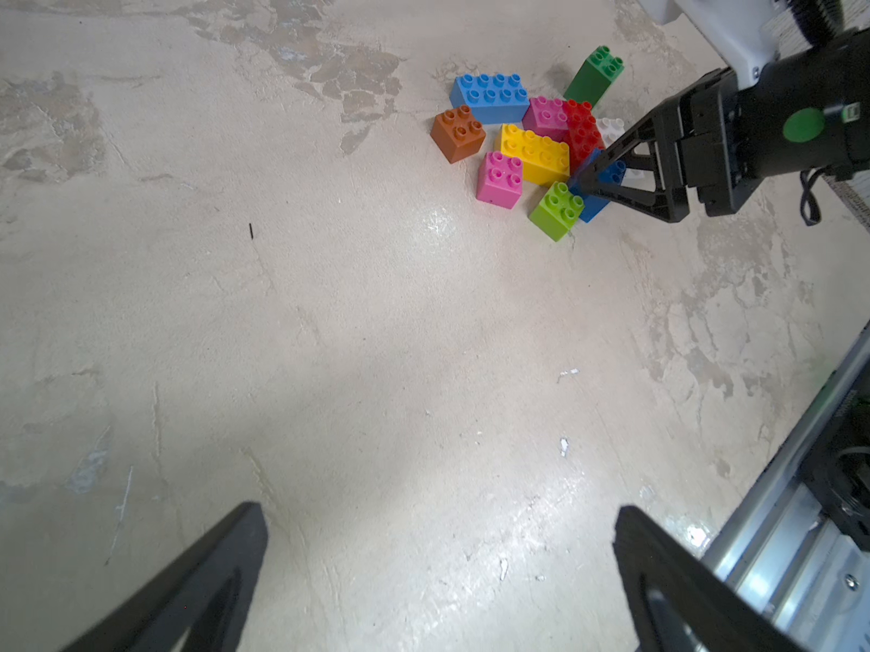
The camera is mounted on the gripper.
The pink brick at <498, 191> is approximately 3.5 centimeters in width.
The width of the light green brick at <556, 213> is 3.1 centimeters.
